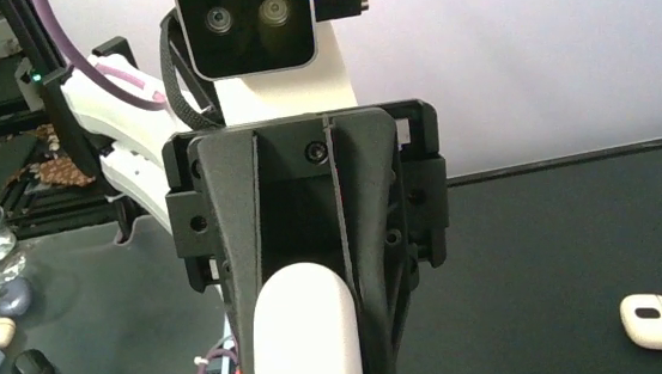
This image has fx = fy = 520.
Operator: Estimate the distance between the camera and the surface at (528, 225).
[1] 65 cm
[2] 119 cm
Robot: 1
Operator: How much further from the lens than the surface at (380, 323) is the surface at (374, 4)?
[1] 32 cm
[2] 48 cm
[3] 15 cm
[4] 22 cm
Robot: 2
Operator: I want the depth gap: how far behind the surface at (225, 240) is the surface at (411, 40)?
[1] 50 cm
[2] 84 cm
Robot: 1
